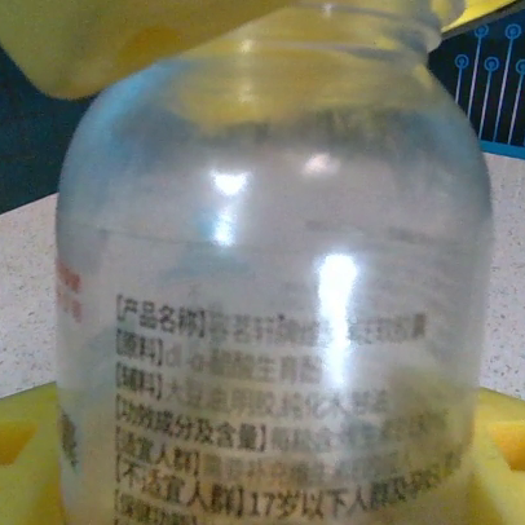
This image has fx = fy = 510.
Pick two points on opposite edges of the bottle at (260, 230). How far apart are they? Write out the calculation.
Physical span ≈ 5.1 cm
Edge pixels: (57, 230), (490, 230)
Span in pixels = 490 - 57 = 433 px
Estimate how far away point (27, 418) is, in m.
0.071
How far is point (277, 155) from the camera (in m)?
0.050
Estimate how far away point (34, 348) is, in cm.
33.0
